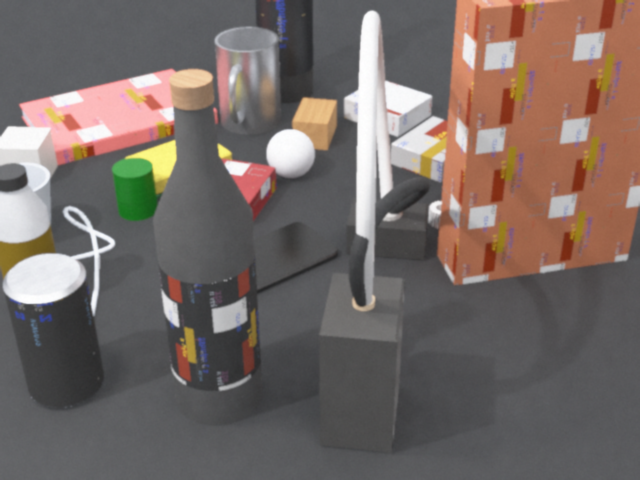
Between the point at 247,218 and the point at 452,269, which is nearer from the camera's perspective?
the point at 247,218

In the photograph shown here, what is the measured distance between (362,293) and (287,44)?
2.041 ft

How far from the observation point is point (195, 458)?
0.773 meters

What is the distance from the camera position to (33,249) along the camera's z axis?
0.883 metres

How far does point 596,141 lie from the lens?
90.1cm

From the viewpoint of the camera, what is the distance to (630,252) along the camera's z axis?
100.8 cm

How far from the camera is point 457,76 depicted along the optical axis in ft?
2.862

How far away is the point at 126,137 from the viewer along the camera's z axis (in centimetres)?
119.7

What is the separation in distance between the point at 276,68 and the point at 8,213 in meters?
0.454

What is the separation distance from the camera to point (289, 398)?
0.830m

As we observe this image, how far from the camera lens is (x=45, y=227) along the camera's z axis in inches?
34.92

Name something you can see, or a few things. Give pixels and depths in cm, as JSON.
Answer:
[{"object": "bottle", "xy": [207, 267], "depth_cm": 71.0}, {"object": "book", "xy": [106, 116], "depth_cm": 123.3}]

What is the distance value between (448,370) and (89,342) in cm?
31.7

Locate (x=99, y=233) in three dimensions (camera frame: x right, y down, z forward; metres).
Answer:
(-0.240, -0.007, 1.036)

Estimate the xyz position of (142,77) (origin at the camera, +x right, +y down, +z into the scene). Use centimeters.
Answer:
(-24.8, -22.7, 133.0)

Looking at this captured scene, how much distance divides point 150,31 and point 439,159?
621mm

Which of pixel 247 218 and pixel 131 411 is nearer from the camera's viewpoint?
pixel 247 218

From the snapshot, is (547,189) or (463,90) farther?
(547,189)
